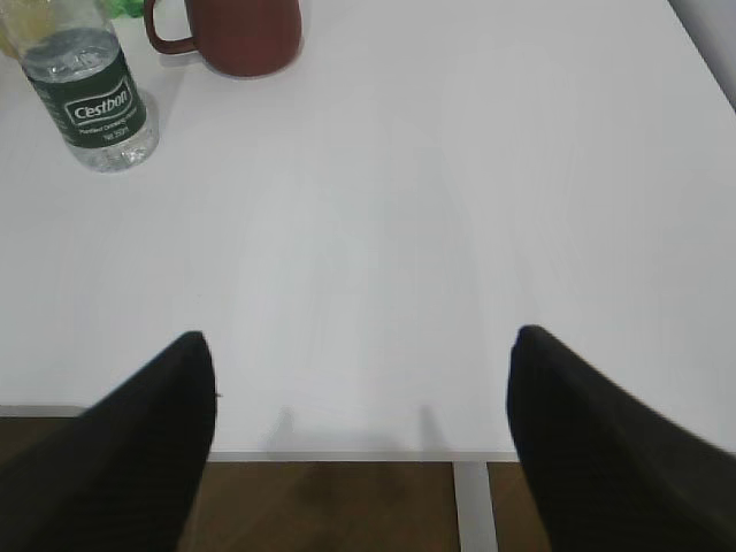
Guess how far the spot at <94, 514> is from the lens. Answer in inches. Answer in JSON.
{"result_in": 2.7}
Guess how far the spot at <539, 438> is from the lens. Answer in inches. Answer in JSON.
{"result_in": 4.1}
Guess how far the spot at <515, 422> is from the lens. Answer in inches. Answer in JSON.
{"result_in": 4.6}
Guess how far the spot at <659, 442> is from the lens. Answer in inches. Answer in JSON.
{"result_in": 3.1}
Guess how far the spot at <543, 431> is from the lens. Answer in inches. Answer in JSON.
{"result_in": 4.0}
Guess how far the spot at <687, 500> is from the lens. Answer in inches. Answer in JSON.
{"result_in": 2.5}
